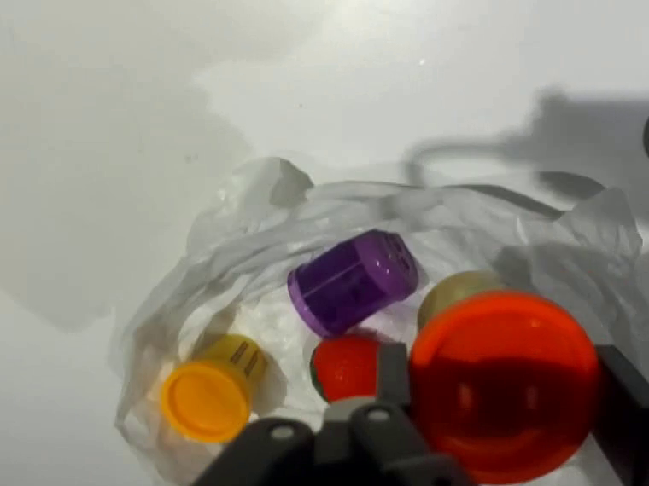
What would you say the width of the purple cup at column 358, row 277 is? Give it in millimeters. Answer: 40
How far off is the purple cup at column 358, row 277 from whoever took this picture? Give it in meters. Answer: 0.323
